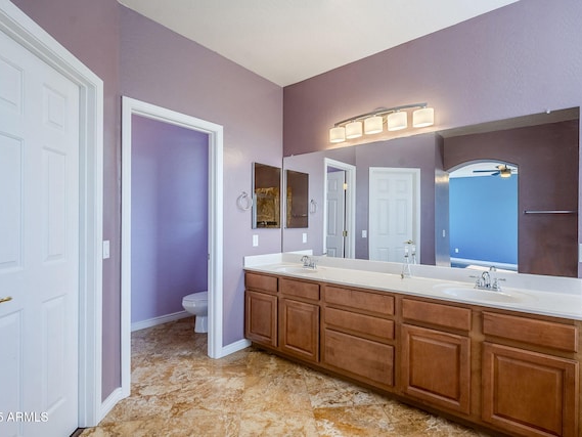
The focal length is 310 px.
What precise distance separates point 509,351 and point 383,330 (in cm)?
71

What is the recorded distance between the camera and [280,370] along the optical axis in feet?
8.29

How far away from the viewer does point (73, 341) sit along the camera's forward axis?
1807 mm

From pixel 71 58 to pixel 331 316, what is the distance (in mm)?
2240

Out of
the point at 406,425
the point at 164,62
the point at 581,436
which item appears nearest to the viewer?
the point at 581,436

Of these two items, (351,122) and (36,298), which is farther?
(351,122)

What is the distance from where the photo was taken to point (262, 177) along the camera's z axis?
10.3 feet

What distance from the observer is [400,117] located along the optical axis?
2.45m

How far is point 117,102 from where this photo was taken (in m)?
2.10

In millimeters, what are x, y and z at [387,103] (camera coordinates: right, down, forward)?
(830, -983, 2592)

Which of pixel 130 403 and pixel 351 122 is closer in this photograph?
pixel 130 403

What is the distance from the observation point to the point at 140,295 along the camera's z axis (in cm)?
357

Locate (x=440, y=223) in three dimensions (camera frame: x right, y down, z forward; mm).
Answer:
(1178, 40, 2360)

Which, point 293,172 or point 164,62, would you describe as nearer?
point 164,62

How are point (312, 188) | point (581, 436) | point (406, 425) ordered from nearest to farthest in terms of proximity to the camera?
point (581, 436), point (406, 425), point (312, 188)

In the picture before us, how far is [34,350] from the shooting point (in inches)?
60.0

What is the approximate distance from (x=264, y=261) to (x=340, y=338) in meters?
1.18

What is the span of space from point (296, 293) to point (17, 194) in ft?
6.09

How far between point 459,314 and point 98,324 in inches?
84.1

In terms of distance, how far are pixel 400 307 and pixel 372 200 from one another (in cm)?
103

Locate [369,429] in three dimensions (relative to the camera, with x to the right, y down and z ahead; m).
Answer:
(0.47, 1.25, 1.80)

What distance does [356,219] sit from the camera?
281 centimetres

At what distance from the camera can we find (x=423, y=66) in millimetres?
2380
